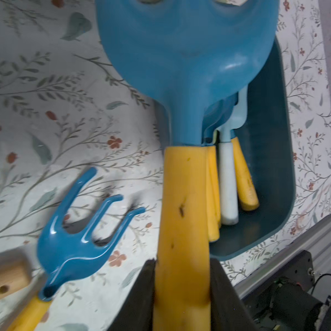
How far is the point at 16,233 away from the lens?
0.603 feet

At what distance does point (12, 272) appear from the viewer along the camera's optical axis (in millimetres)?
171

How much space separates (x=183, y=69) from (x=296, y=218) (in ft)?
1.156

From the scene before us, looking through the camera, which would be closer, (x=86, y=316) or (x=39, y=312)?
(x=39, y=312)

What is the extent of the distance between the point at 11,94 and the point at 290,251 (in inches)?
17.13

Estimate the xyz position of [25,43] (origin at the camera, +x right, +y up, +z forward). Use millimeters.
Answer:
(-124, 104, 182)

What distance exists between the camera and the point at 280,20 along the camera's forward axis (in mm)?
286

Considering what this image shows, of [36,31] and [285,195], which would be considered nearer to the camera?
[36,31]

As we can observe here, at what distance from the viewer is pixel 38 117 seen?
0.611ft

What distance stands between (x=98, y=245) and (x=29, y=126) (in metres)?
0.127

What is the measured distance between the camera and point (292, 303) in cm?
26.6

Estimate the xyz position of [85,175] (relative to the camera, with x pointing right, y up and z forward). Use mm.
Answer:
(-78, -9, 196)

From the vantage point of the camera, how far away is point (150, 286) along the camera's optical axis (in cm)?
7.4

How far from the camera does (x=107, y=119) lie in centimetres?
20.5

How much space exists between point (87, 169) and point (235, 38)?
0.172 metres

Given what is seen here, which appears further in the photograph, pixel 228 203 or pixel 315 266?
pixel 315 266

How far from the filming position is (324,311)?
0.221 meters
